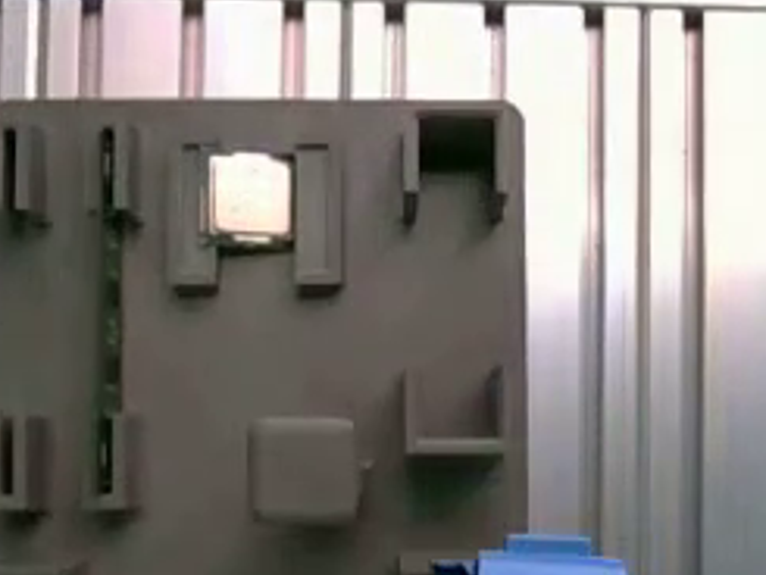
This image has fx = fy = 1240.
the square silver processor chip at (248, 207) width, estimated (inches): 1.2
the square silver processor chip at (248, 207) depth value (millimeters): 466
